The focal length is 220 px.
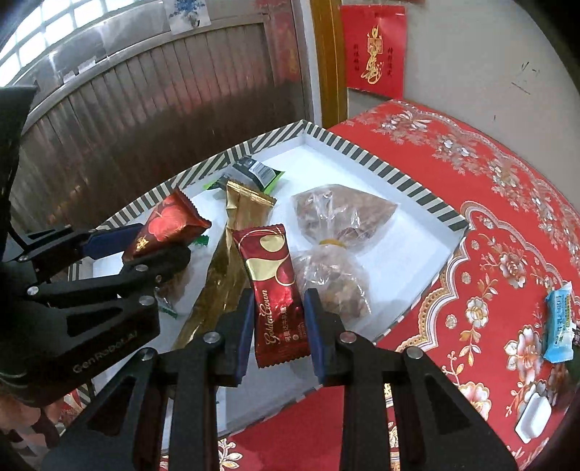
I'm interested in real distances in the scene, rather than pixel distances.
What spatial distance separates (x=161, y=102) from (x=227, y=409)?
0.431 m

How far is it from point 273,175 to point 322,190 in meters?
0.074

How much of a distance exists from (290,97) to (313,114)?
0.098 metres

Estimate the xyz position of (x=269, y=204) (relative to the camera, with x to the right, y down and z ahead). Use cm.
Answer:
(-0.8, -2.8, 18.9)

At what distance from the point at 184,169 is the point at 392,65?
53.4 cm

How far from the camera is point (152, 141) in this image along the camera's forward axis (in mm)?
329

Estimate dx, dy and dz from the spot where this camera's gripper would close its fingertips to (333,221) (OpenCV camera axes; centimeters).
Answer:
(3.7, -4.7, 2.0)

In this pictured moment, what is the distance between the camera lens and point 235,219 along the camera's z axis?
0.558 feet

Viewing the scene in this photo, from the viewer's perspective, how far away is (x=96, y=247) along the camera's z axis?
11.7cm

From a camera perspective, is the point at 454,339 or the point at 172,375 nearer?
the point at 172,375

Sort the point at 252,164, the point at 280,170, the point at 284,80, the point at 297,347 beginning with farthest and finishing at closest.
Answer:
the point at 284,80, the point at 280,170, the point at 252,164, the point at 297,347

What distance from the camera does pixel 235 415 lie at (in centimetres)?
10.8

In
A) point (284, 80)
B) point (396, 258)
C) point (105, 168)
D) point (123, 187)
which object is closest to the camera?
point (396, 258)

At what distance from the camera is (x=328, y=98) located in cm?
51.8

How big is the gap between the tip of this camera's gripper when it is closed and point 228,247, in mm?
53

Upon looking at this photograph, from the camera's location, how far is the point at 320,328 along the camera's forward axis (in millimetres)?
86

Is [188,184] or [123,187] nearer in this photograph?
[188,184]

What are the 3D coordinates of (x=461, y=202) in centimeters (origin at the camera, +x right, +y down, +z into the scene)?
(20.8, -4.0, 18.9)

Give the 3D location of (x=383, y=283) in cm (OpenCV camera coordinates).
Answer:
(7.8, 3.4, 15.1)

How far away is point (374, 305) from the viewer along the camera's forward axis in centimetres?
14.2

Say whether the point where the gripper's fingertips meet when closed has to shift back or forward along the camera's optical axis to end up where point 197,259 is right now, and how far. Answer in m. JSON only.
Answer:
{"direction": "forward", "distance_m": 0.057}

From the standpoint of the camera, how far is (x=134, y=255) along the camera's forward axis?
0.120 metres

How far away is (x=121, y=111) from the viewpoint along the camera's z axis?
25.7 cm

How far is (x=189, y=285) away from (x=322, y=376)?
13.8cm

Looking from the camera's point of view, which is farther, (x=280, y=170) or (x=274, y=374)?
(x=280, y=170)

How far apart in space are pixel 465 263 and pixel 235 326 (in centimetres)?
19.5

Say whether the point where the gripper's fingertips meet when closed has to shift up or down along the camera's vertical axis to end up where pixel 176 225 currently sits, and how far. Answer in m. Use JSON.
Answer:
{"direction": "up", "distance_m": 0.044}
